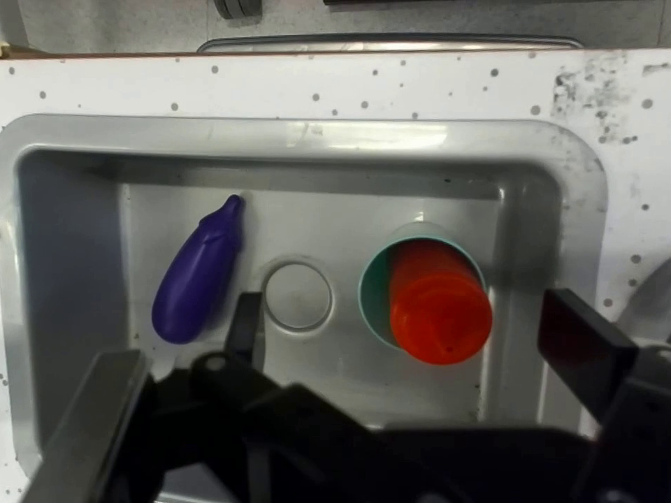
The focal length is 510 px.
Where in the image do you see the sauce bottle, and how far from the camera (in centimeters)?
[441,317], 15.5 centimeters

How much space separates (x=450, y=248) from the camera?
187 mm

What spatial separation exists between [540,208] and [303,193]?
122mm

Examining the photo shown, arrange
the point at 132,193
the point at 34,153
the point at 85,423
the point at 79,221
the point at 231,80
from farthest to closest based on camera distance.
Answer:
the point at 132,193
the point at 79,221
the point at 34,153
the point at 231,80
the point at 85,423

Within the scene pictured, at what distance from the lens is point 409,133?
0.182m

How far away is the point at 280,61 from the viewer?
0.632 feet

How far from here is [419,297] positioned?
6.21 inches

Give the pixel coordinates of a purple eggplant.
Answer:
(200, 272)

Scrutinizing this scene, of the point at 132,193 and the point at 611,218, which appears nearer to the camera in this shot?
the point at 611,218

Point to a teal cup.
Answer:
(372, 293)

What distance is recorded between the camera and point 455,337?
155 millimetres

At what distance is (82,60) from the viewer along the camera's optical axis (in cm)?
21.3

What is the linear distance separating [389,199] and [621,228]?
4.38 inches

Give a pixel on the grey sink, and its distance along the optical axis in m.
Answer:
(292,136), 0.194 m

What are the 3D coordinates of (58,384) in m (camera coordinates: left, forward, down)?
(0.148, 0.269, 0.071)

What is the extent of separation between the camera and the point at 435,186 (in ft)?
0.825

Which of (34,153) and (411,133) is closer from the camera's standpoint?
(411,133)

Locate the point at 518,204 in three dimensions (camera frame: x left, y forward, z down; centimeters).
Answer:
(-7.9, 22.4, -2.0)

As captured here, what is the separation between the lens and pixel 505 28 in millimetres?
693

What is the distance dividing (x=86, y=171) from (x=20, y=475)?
16.7cm

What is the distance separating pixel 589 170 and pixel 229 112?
13.1 cm
